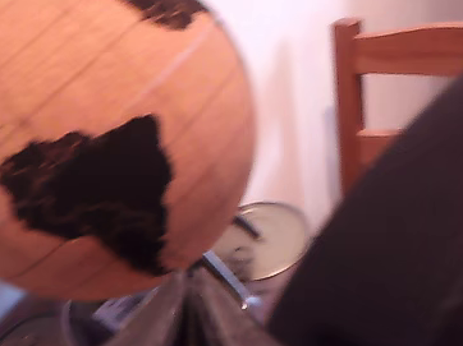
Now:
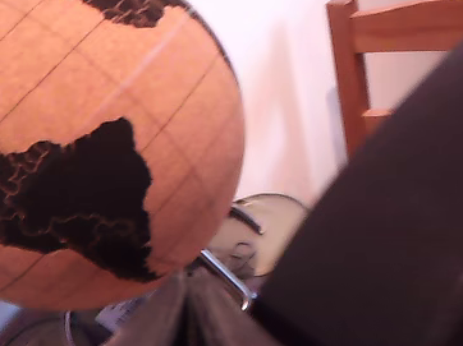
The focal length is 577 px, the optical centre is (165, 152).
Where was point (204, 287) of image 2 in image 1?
on the gripper
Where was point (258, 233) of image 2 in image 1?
[257, 239]
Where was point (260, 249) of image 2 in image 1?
[257, 255]
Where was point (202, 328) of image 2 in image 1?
on the gripper
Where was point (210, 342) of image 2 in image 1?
on the gripper
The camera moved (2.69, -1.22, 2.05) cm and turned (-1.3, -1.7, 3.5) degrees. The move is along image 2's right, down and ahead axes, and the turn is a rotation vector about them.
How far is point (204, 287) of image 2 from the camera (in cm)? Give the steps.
In image 1: it moves with the camera, so can't triangulate
Depth ≈ 12.0 cm
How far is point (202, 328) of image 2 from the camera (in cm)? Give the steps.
In image 1: it moves with the camera, so can't triangulate
Depth ≈ 10.5 cm
